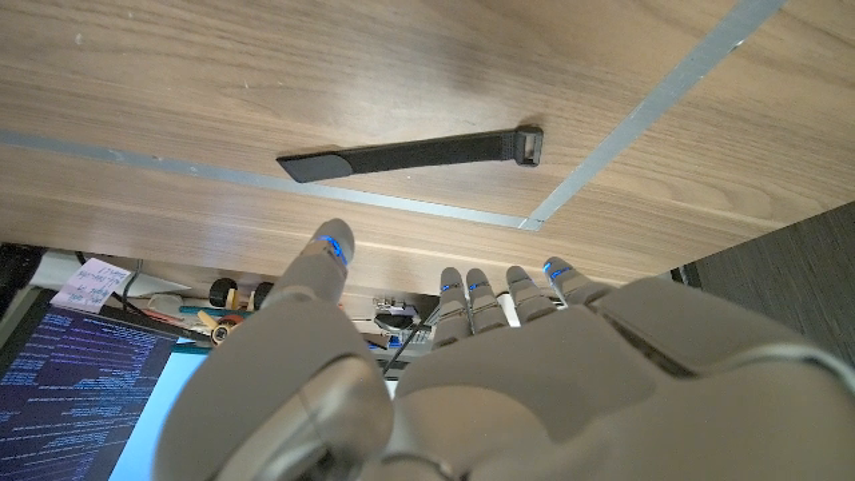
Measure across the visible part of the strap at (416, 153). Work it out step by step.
Physical size ≈ 19.4 cm
Edges: (280, 163), (541, 145)
Apparent size = √((541 - 280)² + (163 - 145)²) = 262 px
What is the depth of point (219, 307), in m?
0.643
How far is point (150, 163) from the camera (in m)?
0.252
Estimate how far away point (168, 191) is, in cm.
28.9
